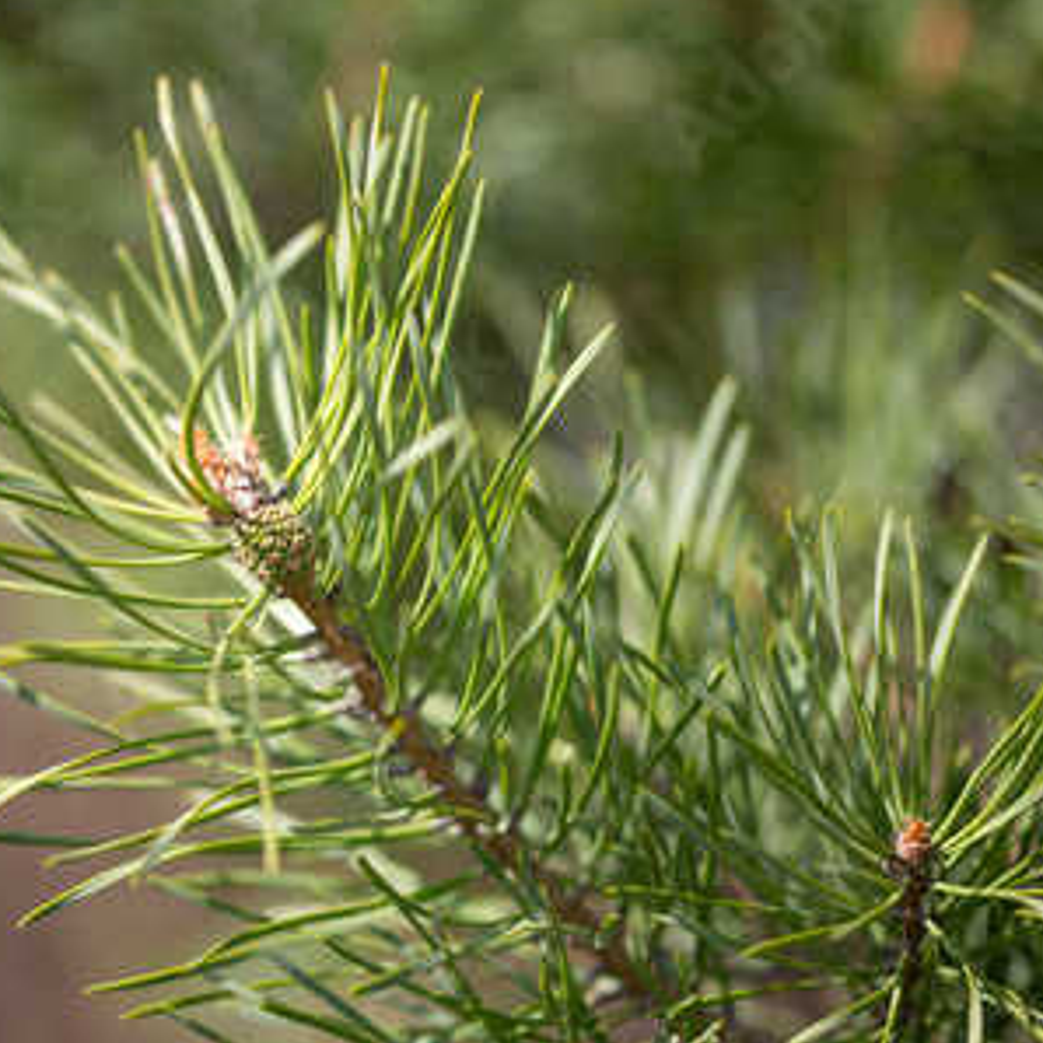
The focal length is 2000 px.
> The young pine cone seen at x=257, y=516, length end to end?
Looks like 1.8 cm.
